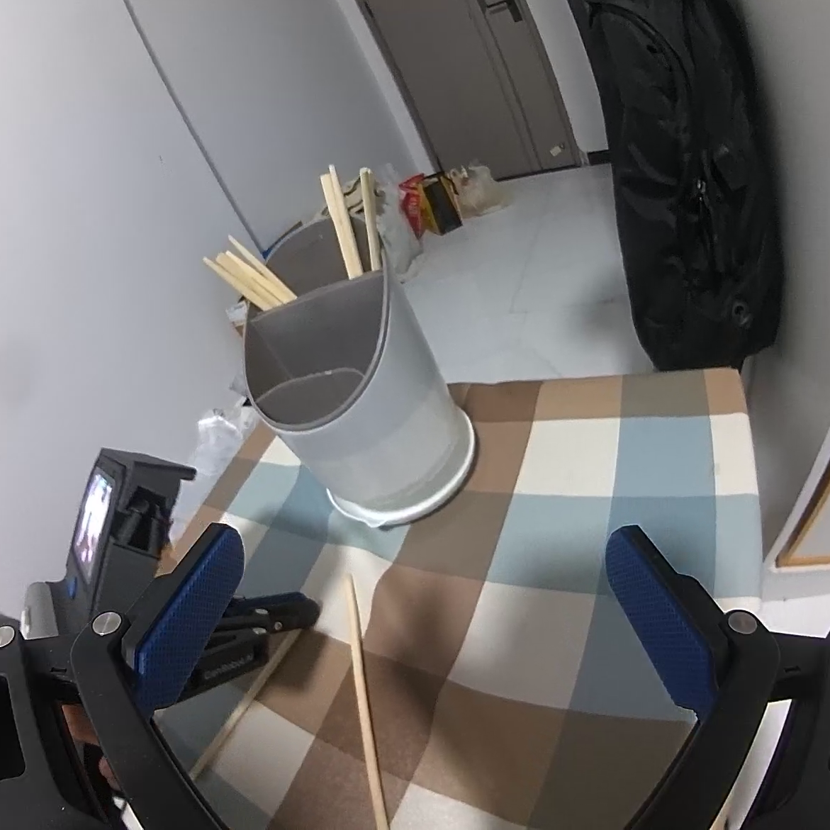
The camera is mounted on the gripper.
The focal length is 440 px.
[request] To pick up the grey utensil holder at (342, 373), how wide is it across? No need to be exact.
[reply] Close to 11 cm.
